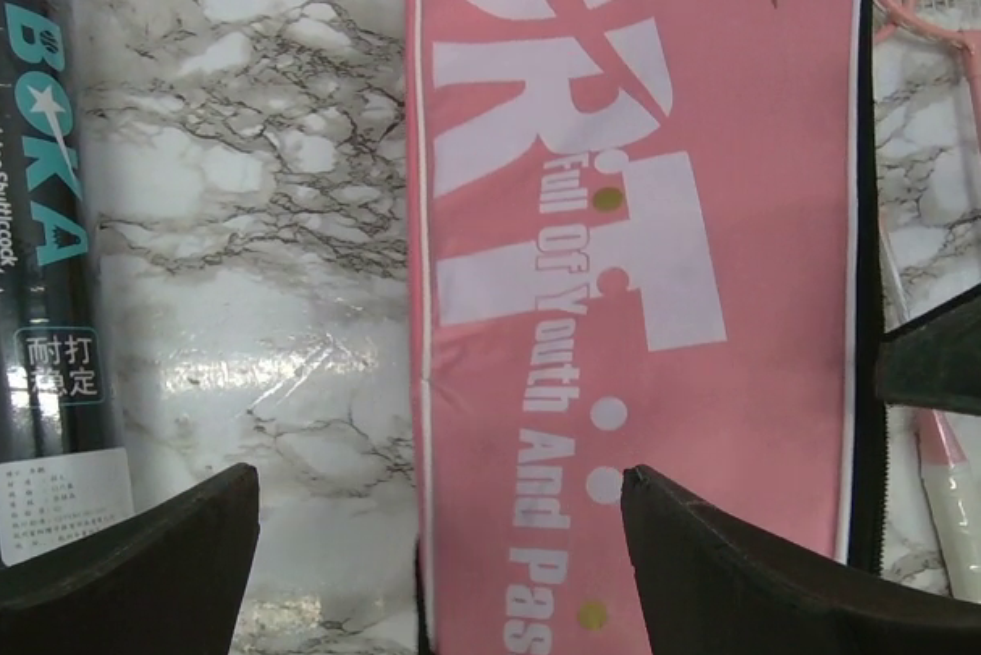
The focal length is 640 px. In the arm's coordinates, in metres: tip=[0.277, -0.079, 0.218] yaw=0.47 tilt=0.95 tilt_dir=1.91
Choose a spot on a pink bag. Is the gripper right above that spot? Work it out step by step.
Pink bag: at (634, 230)
Going straight down, the gripper lands at: (392, 454)
Offset right in the picture ~ 0.079 m
Offset up in the picture ~ 0.082 m
Picture right, in the arm's axes = (cos(yaw), sin(yaw)) = (cos(0.47), sin(0.47)) = (0.892, 0.453)
Picture up, in the arm's axes = (-sin(yaw), cos(yaw)) = (-0.453, 0.892)
Move = offset right * picture right + offset up * picture up = 0.079 * (0.892, 0.453) + 0.082 * (-0.453, 0.892) = (0.033, 0.109) m
New position = tip + move = (0.277, -0.079) + (0.033, 0.109) = (0.310, 0.030) m
Length of the move = sqrt(0.033**2 + 0.109**2) = 0.114 m
Lined up (within 0.02 m)? 0.114 >= 0.02, so no
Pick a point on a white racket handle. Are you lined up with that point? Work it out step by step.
White racket handle: at (951, 485)
Going straight down, the gripper lands at: (392, 454)
Offset right in the picture ~ 0.340 m
Offset up in the picture ~ -0.025 m
Picture right, in the arm's axes = (cos(yaw), sin(yaw)) = (cos(0.47), sin(0.47)) = (0.892, 0.453)
Picture up, in the arm's axes = (-sin(yaw), cos(yaw)) = (-0.453, 0.892)
Move = offset right * picture right + offset up * picture up = 0.340 * (0.892, 0.453) + (-0.025) * (-0.453, 0.892) = (0.315, 0.132) m
New position = tip + move = (0.277, -0.079) + (0.315, 0.132) = (0.592, 0.053) m
Length of the move = sqrt(0.315**2 + 0.132**2) = 0.342 m
Lined up (within 0.02 m)? 0.342 >= 0.02, so no
